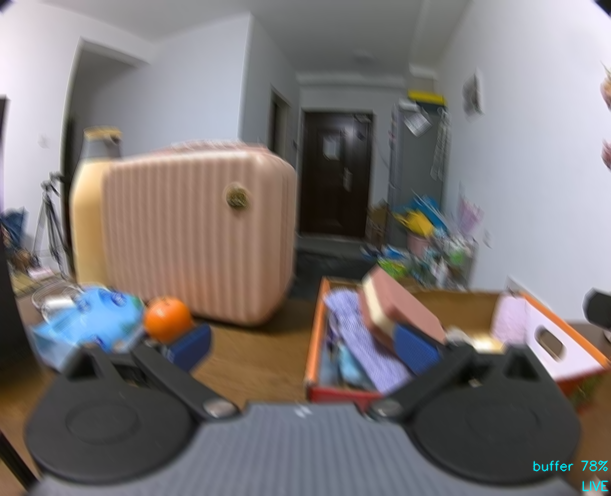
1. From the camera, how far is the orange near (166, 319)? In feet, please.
1.0
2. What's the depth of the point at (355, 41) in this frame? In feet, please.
8.8
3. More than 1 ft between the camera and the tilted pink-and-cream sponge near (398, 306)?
no
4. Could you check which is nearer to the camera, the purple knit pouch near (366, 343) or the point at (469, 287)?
purple knit pouch near (366, 343)
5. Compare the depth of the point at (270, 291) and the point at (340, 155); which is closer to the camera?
point at (270, 291)
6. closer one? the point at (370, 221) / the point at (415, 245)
point at (415, 245)
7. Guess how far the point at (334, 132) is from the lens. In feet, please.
14.6
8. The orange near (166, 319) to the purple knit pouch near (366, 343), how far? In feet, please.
0.8
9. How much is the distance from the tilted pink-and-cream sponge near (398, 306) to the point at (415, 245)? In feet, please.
8.1
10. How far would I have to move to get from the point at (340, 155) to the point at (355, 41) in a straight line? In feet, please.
6.7
